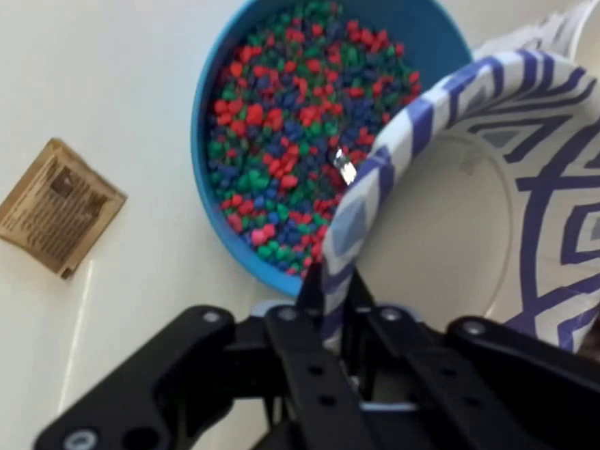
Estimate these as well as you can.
Measured across, the brown packet near <60, 207> comes to 51 mm.
